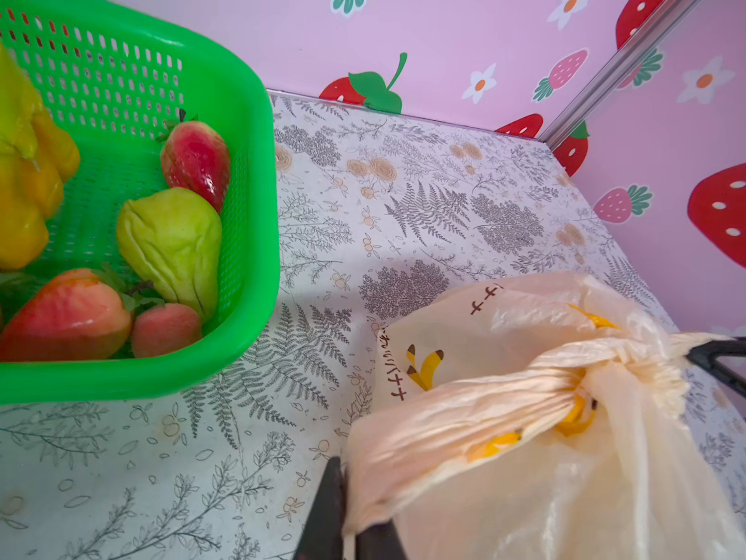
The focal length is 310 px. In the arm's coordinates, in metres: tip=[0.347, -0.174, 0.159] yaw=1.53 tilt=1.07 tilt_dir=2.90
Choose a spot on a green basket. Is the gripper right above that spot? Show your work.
Green basket: pixel (116, 66)
Where the gripper would land: (347, 475)
Gap right in the image: about -0.165 m
Gap up in the image: about 0.266 m
Image right, in the arm's axes = (cos(yaw), sin(yaw)) = (cos(1.53), sin(1.53)) = (0.041, 0.999)
Image up, in the arm's axes = (-sin(yaw), cos(yaw)) = (-0.999, 0.041)
Move = gap right * image right + gap up * image up = -0.165 * (0.041, 0.999) + 0.266 * (-0.999, 0.041) = (-0.272, -0.154) m
New position = tip + move = (0.347, -0.174) + (-0.272, -0.154) = (0.075, -0.328) m
Length of the move = sqrt((-0.272)^2 + (-0.154)^2) = 0.313 m
Lined up (within 0.02 m)? 0.313 >= 0.02, so no
